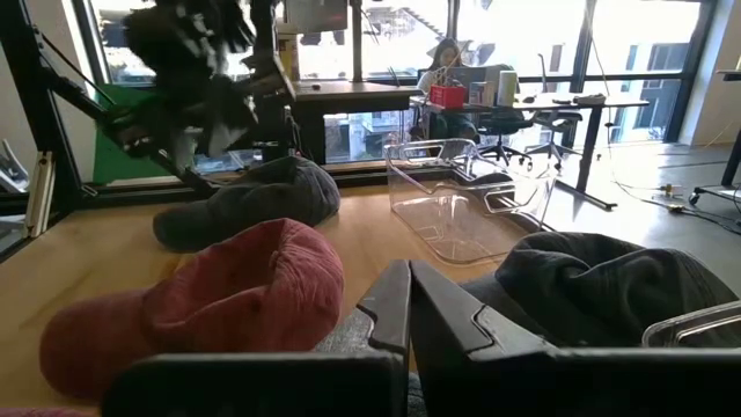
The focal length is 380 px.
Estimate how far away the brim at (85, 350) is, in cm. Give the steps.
Actual size: about 7.7 cm
Opposite edges: (40, 359), (145, 339)
Size in pixels = sqrt((145 - 40)^2 + (359 - 339)^2) = 107 px
Distance from the camera = focal length * actual size / size in pixels = 380 * 7.7 / 107 = 27.3 cm
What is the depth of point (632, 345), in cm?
27.4
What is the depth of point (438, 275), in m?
0.093
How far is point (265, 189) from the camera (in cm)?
51.5
